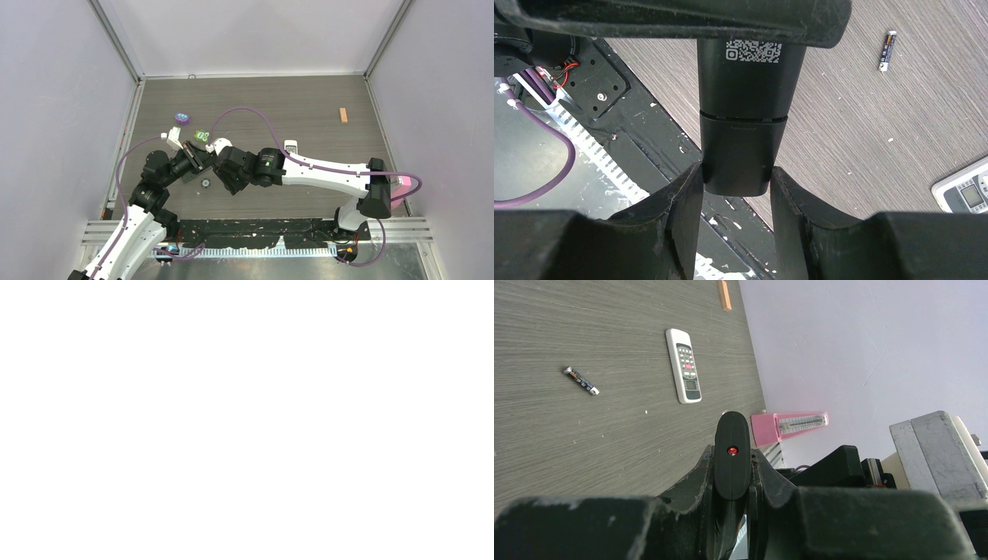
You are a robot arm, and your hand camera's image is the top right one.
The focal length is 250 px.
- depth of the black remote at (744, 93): 10 cm
